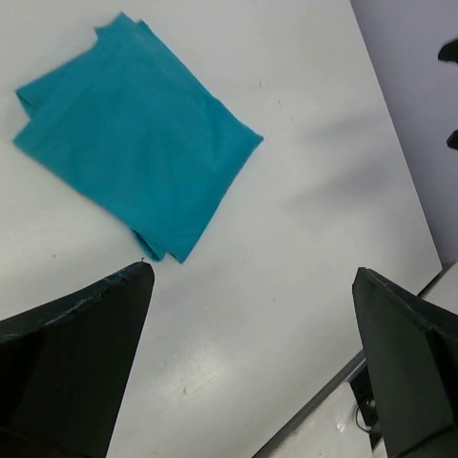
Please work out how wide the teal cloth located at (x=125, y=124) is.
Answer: around 18.7 centimetres
